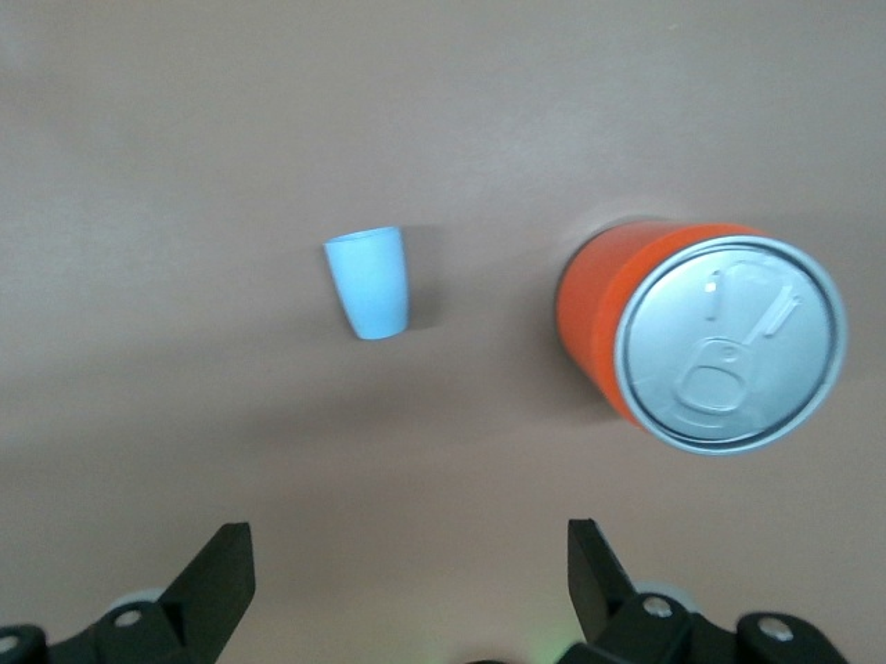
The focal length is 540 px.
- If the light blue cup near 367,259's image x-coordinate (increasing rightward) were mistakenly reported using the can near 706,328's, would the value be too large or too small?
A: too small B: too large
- B
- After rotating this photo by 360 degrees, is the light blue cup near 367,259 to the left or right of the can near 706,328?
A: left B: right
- A
